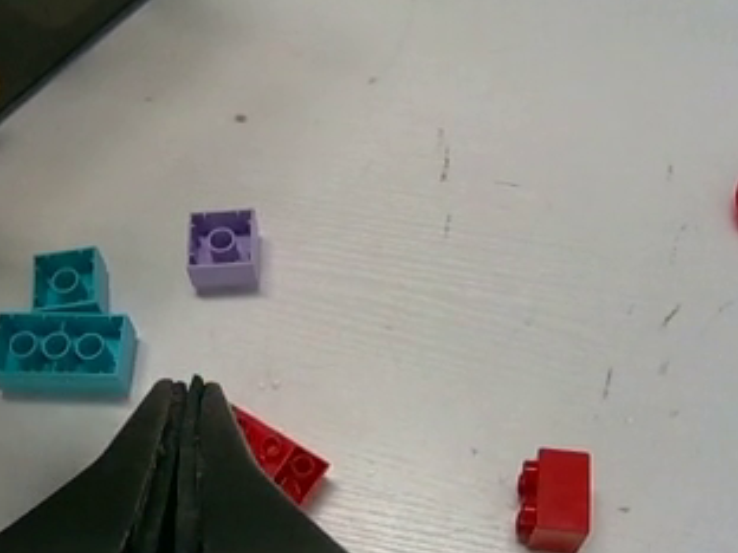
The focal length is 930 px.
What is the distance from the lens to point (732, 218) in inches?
17.97

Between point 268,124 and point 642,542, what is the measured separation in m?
0.271

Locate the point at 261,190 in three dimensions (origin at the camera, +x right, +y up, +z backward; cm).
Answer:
(-5.5, 4.4, -47.2)

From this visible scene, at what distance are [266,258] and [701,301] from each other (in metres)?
0.197

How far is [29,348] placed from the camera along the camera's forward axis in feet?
1.364

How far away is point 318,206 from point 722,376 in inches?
7.76

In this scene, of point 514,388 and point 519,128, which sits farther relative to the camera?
point 519,128

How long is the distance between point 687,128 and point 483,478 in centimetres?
21.0

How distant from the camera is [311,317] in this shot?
1.425 feet

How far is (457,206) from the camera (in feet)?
1.522

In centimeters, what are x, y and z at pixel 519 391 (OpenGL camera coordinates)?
(6.4, -5.0, -41.4)

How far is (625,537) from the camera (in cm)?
38.1

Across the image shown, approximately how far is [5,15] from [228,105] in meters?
0.126

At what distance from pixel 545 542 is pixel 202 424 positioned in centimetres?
27.2

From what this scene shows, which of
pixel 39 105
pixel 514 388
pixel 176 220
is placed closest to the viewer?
pixel 514 388

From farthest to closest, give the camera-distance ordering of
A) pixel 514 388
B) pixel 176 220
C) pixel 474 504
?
1. pixel 176 220
2. pixel 514 388
3. pixel 474 504

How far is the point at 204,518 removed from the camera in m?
0.088

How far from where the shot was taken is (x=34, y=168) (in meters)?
0.484

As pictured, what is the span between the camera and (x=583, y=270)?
1.456 feet

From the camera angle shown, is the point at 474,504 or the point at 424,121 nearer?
the point at 474,504

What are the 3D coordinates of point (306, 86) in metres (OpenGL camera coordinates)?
(-0.035, 0.103, -0.508)

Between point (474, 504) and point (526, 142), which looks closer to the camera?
point (474, 504)

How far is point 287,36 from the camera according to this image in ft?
1.728
